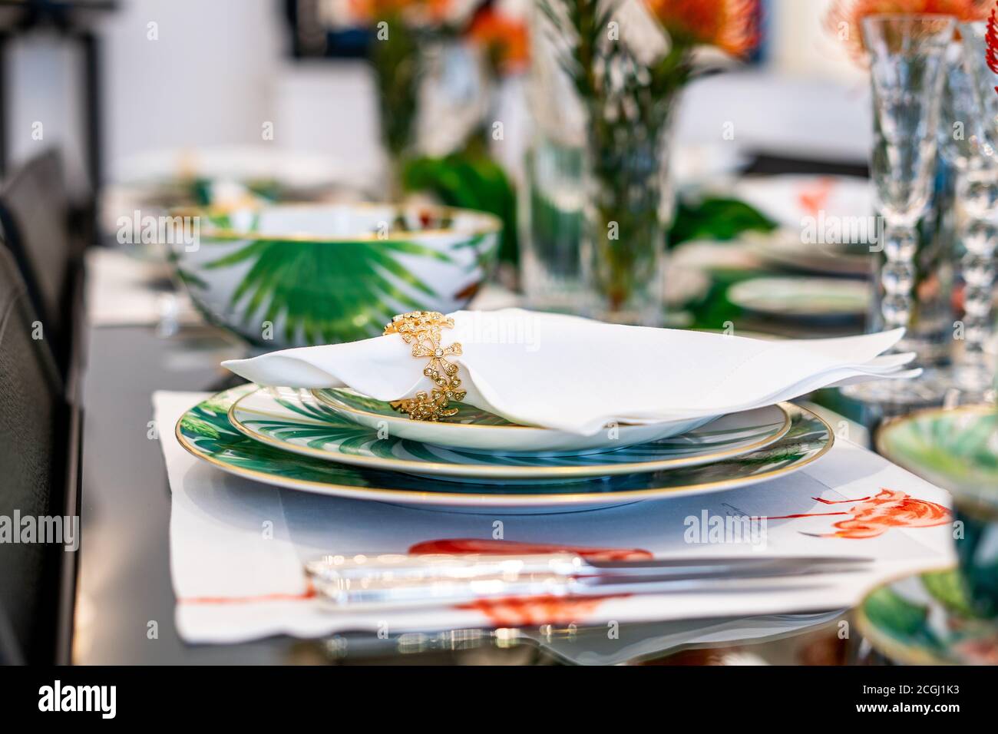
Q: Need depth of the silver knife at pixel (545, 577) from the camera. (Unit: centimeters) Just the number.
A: 67.6
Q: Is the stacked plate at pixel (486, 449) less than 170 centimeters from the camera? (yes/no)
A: yes
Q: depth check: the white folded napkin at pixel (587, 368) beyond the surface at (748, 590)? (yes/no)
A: yes
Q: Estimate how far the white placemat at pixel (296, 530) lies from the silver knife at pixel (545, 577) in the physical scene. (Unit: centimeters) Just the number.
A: 11.7
